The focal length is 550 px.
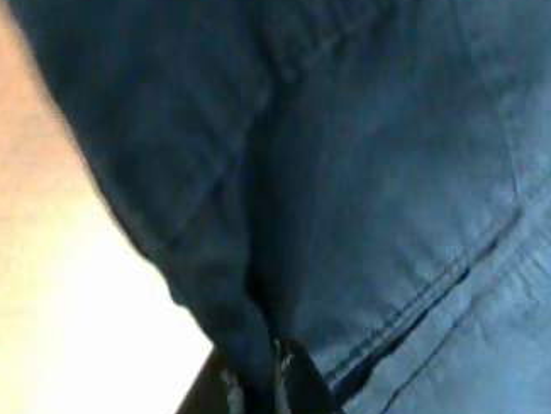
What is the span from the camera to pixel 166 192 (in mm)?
163

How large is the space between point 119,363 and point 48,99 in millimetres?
89

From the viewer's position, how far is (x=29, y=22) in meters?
0.147

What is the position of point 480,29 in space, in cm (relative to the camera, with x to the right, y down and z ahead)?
(6.0, -5.2, 16.0)

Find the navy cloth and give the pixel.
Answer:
[475,121]

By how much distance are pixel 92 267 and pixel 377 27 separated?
0.375 ft

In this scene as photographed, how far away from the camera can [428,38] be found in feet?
0.527

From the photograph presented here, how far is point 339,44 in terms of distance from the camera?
0.526 ft

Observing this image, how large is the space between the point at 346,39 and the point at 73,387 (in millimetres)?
144

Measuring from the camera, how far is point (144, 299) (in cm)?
17.8

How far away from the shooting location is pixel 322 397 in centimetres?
7.2

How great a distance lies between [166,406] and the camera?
0.191 meters

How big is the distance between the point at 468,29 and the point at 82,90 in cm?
11.4

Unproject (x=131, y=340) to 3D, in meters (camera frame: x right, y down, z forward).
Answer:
(-0.048, 0.043, 0.183)

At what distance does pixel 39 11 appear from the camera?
146 millimetres
